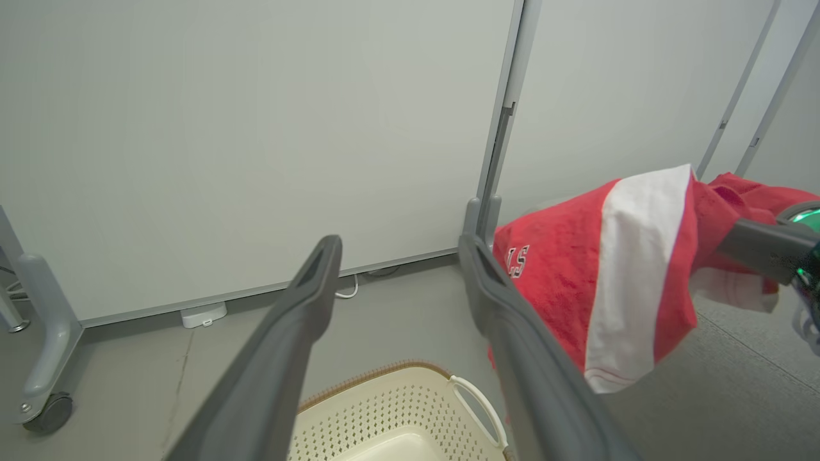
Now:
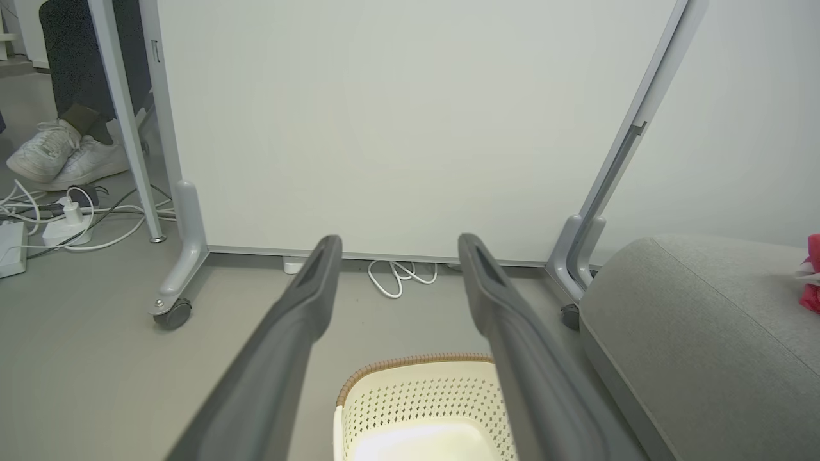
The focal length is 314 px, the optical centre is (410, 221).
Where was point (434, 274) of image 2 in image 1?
[355, 286]
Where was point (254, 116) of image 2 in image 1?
[96, 163]
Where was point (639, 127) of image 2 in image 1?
[509, 107]
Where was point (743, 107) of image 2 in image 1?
[591, 76]
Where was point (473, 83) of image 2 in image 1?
[343, 89]
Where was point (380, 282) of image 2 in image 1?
hidden
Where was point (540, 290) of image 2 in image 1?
[457, 275]
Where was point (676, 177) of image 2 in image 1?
[550, 146]
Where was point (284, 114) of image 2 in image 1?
[133, 154]
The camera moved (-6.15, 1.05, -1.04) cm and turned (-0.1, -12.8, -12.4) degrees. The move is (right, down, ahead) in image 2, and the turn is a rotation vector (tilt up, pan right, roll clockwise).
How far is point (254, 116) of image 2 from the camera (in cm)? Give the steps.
In image 1: (96, 163)
Lens distortion: too large to triangulate
Estimated depth ~ 60.7 cm
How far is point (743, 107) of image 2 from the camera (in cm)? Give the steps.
In image 1: (591, 76)
Lens distortion: too large to triangulate
Estimated depth ~ 72.2 cm
